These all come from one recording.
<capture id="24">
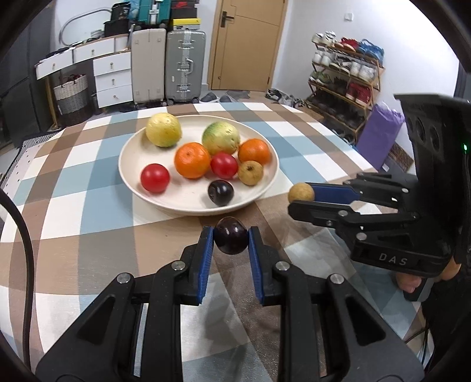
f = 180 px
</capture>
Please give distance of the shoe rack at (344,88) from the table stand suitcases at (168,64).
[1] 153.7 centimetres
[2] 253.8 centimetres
[1]
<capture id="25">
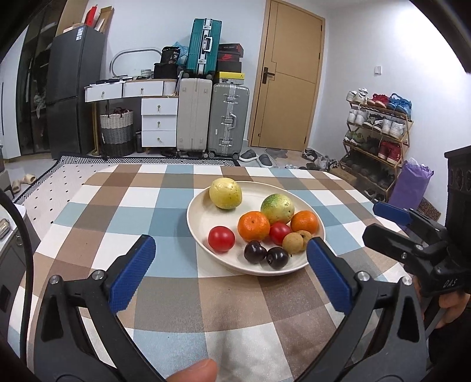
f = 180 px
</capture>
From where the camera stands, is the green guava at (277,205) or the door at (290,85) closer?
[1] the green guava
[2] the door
[1]
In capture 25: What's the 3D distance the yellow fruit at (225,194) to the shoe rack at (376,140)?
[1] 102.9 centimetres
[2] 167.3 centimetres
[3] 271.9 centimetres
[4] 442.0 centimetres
[2]
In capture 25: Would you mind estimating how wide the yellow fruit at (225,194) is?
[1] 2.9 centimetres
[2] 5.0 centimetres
[2]
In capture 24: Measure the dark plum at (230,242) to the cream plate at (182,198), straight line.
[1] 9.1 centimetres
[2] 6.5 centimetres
[1]
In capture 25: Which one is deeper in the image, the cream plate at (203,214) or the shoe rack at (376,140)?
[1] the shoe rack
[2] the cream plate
[1]
